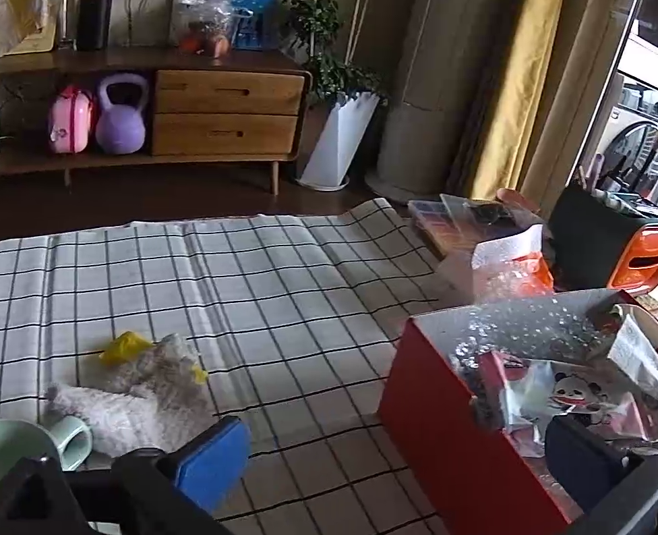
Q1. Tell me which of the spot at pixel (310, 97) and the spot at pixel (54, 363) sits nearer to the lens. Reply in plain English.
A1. Between the spot at pixel (310, 97) and the spot at pixel (54, 363), the one that comes first in depth is the spot at pixel (54, 363).

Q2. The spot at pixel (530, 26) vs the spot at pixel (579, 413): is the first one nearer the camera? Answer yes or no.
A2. No.

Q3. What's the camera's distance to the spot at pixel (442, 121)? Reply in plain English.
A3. The spot at pixel (442, 121) appears at a camera distance of 1.82 m.

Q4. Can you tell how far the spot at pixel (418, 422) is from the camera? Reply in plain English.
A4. In this image, the depth of the spot at pixel (418, 422) is roughly 0.36 m.

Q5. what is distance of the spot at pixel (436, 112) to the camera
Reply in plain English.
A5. Relative to the camera, the spot at pixel (436, 112) sits at a depth of 1.80 m.

